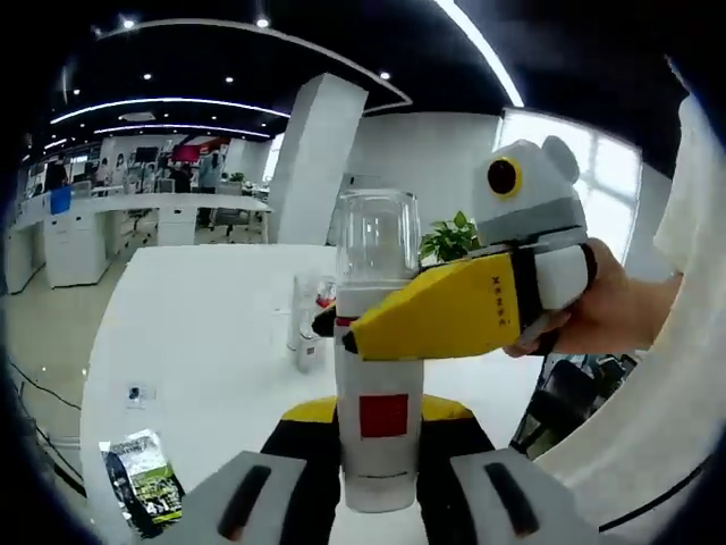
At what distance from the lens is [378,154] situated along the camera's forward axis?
3.208 meters

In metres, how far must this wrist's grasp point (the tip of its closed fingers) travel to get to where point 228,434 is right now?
0.270

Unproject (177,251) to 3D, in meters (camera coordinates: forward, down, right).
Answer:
(0.691, -0.139, -0.761)

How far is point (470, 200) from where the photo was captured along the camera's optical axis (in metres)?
2.418

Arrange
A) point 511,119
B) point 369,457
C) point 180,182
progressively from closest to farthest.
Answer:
point 369,457
point 511,119
point 180,182

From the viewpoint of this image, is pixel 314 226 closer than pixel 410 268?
No

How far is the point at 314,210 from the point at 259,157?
370.4cm

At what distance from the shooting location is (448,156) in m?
2.507

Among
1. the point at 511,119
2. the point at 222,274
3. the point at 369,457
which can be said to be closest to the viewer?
the point at 369,457

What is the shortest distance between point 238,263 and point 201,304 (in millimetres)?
310

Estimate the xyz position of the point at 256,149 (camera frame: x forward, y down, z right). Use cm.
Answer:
(468.5, -340.3, -288.7)

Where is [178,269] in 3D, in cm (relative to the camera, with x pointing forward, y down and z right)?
(57.9, -5.7, -62.6)

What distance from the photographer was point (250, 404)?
11.76 inches

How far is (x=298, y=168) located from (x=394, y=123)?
171.1cm

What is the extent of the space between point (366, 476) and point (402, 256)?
3.13 inches

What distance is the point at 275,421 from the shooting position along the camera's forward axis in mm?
290

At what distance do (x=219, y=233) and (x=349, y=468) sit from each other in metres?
3.754

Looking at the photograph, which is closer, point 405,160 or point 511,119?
point 511,119

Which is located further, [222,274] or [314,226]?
[314,226]

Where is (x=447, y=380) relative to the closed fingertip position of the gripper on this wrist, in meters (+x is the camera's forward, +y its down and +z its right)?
(0.372, 0.161, 0.169)

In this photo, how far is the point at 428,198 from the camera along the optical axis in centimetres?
276.3

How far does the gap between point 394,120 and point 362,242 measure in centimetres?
384.0

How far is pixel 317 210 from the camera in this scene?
109.64 inches

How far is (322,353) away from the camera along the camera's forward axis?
474 millimetres

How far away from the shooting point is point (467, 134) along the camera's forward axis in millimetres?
2298

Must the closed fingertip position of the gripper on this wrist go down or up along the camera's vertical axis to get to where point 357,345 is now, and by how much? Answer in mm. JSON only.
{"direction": "up", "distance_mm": 36}

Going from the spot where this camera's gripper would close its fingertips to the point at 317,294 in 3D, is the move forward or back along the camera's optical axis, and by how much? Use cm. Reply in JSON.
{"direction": "forward", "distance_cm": 28.5}
